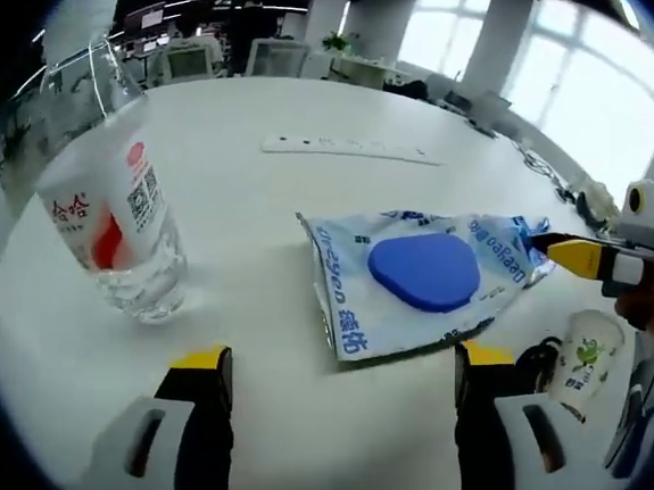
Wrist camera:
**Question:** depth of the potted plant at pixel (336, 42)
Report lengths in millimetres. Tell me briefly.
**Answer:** Looking through the camera, the potted plant at pixel (336, 42) is about 2433 mm away.

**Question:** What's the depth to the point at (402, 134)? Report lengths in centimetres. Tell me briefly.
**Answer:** From where the picture was taken, the point at (402, 134) is about 42.2 cm away.

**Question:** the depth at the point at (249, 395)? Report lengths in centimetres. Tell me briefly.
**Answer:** In camera coordinates, the point at (249, 395) has a depth of 10.9 cm.

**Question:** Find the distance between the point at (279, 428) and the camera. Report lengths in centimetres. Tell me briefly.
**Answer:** The z-distance from the camera to the point at (279, 428) is 9.9 cm.

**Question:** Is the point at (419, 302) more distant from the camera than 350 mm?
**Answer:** No.

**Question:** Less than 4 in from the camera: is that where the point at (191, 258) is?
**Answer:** No.

